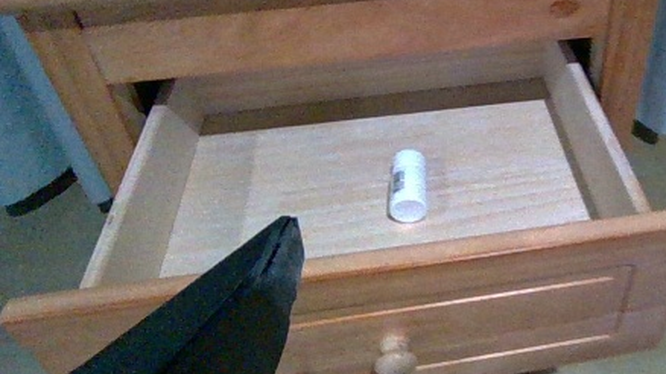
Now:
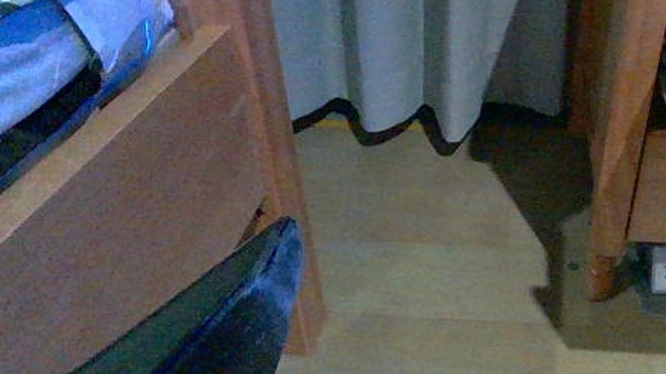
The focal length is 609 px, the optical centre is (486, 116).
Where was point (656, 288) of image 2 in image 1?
hidden
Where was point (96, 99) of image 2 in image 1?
out of view
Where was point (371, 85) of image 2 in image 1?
hidden
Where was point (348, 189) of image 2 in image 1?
hidden
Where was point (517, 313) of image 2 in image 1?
hidden
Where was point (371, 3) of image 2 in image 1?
hidden
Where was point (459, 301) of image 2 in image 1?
hidden
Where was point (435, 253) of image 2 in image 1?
hidden
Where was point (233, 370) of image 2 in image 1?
on the gripper
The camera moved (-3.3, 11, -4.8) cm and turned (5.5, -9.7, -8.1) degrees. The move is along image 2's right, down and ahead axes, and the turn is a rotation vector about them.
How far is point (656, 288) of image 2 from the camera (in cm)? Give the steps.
Same point in image 1: hidden, so can't triangulate
Depth by eye: about 73.3 cm
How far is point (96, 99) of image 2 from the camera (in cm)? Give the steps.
Same point in image 1: out of view, so can't triangulate
Depth by eye: about 34.3 cm
